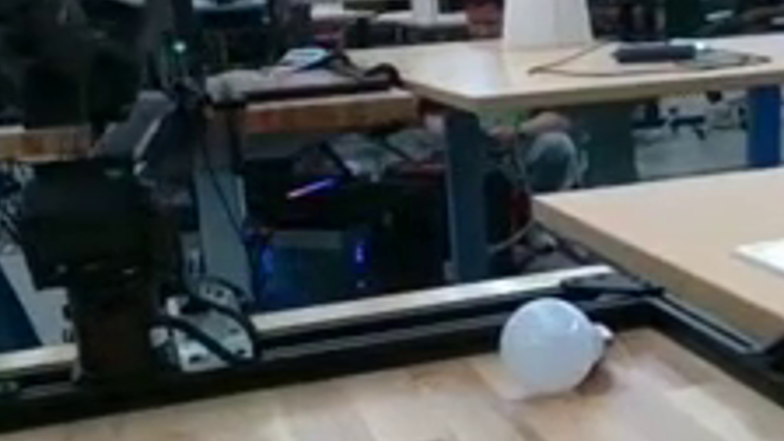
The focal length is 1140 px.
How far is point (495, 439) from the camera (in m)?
0.650
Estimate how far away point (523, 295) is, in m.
0.851
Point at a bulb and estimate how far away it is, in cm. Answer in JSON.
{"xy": [551, 337], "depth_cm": 69.5}
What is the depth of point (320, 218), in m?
2.832
